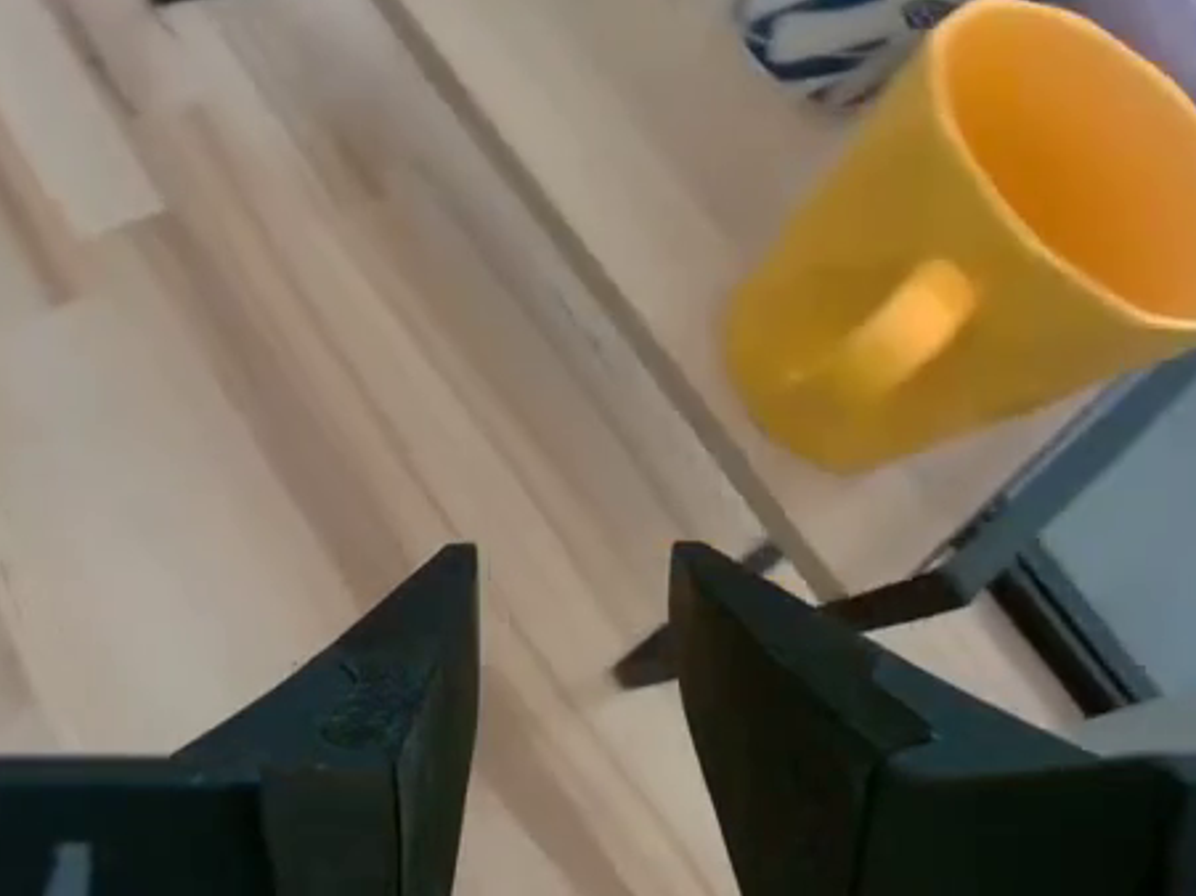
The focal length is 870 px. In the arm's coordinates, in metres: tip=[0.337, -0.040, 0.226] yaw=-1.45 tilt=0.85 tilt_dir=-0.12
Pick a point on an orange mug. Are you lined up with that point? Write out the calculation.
Orange mug: at (1001, 237)
Where the gripper would land if it went straight down: (358, 752)
Offset right in the image ≈ 0.089 m
Offset up in the image ≈ 0.074 m
Image right, in the arm's axes = (cos(yaw), sin(yaw)) = (cos(-1.45), sin(-1.45)) = (0.121, -0.993)
Image up, in the arm's axes = (-sin(yaw), cos(yaw)) = (0.993, 0.121)
Move = offset right × image right + offset up × image up = 0.089 × (0.121, -0.993) + 0.074 × (0.993, 0.121) = (0.084, -0.079) m
Target = tip + move = (0.337, -0.040) + (0.084, -0.079) = (0.421, -0.119) m
Distance to move = √(0.084² + (-0.079)²) = 0.115 m
Lined up (within 0.02 m)? 0.115 ≥ 0.02, so no
